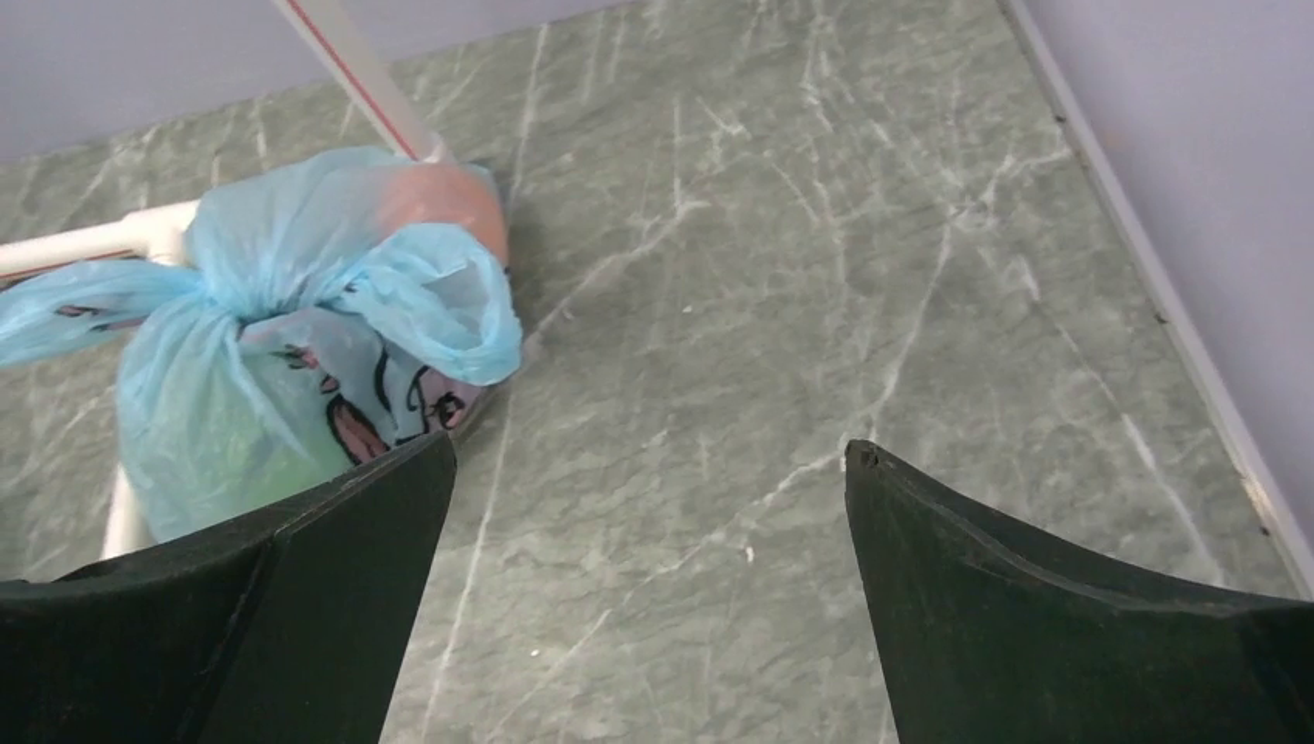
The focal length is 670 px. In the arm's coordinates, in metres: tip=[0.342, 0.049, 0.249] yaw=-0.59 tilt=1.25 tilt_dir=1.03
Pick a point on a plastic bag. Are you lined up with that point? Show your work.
Plastic bag: at (321, 347)
Where the gripper would land if it went straight down: (728, 562)
Gap right in the image ~ -0.192 m
Gap up in the image ~ 0.096 m
Image right, in the arm's axes = (cos(yaw), sin(yaw)) = (cos(-0.59), sin(-0.59)) = (0.831, -0.556)
Image up, in the arm's axes = (-sin(yaw), cos(yaw)) = (0.556, 0.831)
Move = gap right * image right + gap up * image up = -0.192 * (0.831, -0.556) + 0.096 * (0.556, 0.831) = (-0.106, 0.187) m
New position = tip + move = (0.342, 0.049) + (-0.106, 0.187) = (0.236, 0.236) m
Distance to move = sqrt((-0.106)**2 + 0.187**2) = 0.215 m
Lined up (within 0.02 m)? 0.215 >= 0.02, so no
